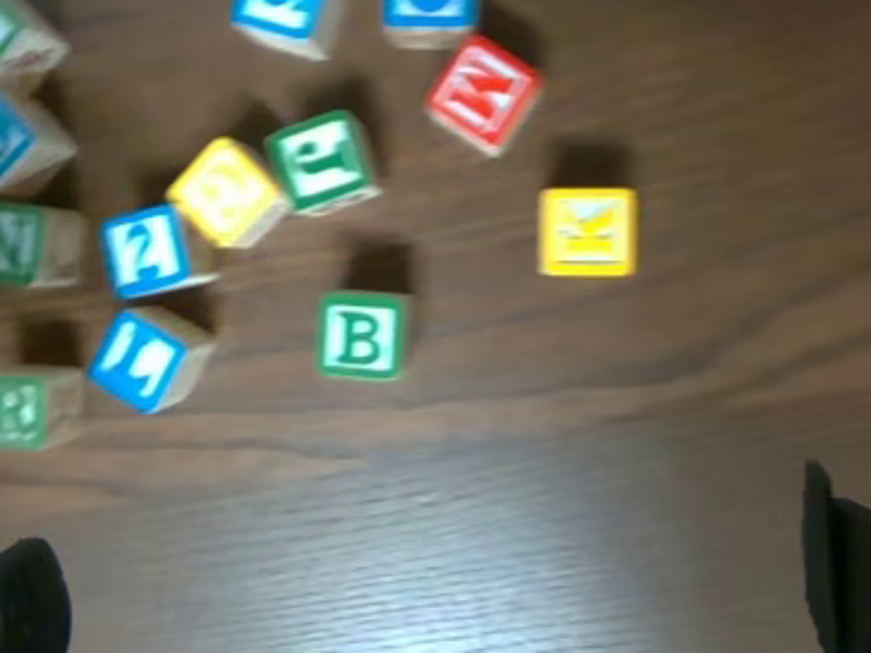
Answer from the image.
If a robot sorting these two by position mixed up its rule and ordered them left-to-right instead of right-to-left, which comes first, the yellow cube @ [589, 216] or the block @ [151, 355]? the block
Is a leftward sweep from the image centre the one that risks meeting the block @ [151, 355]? yes
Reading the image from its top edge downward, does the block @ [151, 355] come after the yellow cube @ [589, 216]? yes
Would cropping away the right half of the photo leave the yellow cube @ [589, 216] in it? no
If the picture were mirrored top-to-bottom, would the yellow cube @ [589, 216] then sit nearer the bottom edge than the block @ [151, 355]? yes
